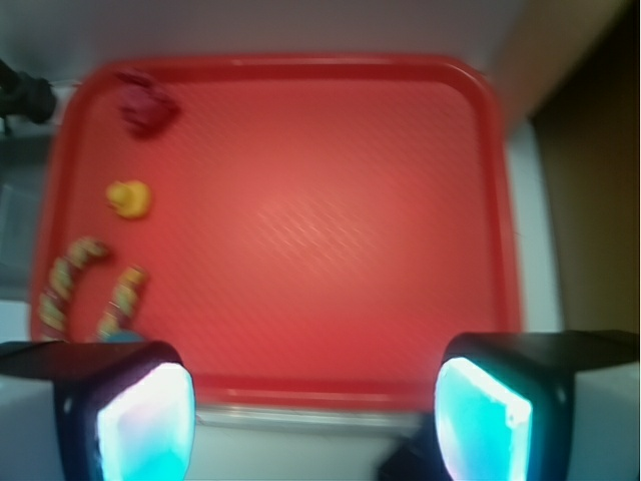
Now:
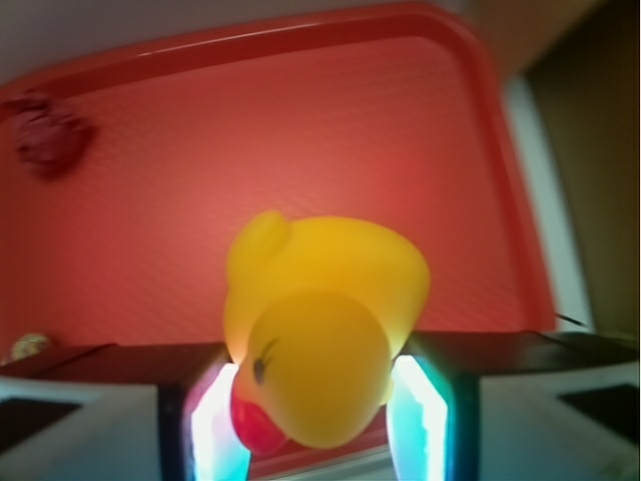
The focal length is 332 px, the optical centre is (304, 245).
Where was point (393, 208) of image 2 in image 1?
[392, 214]
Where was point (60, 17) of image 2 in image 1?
[173, 22]
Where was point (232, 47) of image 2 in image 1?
[294, 69]
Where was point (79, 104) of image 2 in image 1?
[172, 89]
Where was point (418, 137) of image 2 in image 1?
[426, 162]
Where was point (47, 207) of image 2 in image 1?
[130, 158]
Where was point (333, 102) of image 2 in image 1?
[362, 123]
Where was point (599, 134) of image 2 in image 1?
[583, 184]
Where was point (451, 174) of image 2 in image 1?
[447, 197]
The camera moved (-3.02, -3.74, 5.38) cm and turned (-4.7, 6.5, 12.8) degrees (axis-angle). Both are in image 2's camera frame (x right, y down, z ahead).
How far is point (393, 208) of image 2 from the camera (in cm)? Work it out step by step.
Same point in image 1: (392, 214)
Lens distortion: small
Without the rotation = (392, 214) rotated by (4.7, -6.5, -12.8) degrees = (342, 173)
Disparity in x = 342 - 393 = -51 px
Pixels from centre = 342 - 304 = 38 px
Depth = (focal length * move right - pixels from centre * move ahead) / disparity = (332 * (-3.02) - 38 * 5.38) / (-51) = (-1002.64 - 204.44) / (-51) = -1207.08 / (-51) = 23.7 cm
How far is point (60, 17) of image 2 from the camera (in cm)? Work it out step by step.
Same point in image 1: (173, 22)
Lens distortion: too large to triangulate
Estimated depth: about 19.5 cm
